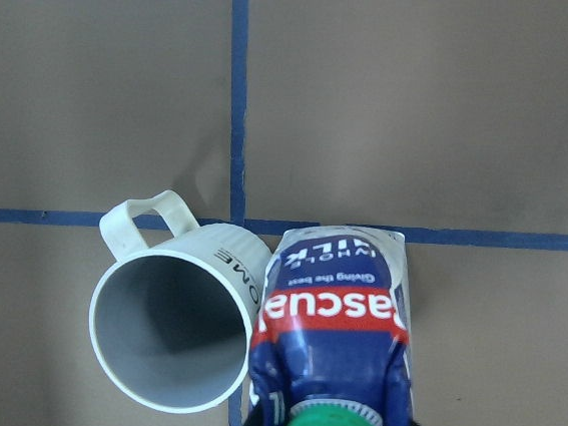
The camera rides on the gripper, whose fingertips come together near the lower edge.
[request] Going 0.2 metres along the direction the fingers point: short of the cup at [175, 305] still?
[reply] nope
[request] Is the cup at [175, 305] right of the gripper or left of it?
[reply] That's left.
